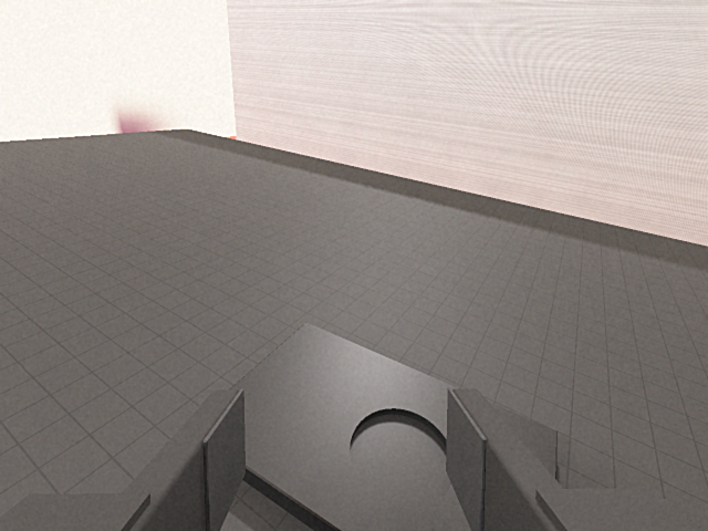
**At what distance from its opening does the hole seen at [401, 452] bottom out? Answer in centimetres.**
0.3 cm.

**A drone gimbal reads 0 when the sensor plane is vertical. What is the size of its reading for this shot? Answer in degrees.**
28°.

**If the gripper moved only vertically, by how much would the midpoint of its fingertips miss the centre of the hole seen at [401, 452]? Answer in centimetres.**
2.5 cm.

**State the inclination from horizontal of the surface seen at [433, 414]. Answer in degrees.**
1°.

